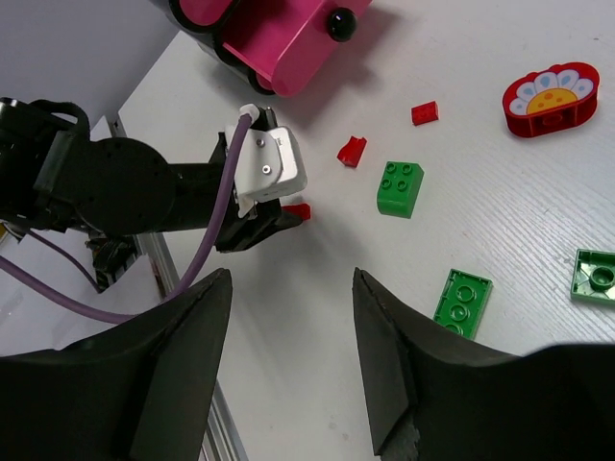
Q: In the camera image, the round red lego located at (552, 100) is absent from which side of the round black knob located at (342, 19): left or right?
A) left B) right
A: A
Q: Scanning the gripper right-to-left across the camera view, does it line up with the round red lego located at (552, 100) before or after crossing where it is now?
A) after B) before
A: B
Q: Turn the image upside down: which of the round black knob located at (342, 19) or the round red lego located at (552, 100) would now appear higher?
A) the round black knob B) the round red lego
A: B
